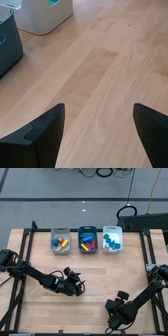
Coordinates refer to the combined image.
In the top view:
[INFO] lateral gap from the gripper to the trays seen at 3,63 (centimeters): left by 15
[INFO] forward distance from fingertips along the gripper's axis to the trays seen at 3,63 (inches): 6
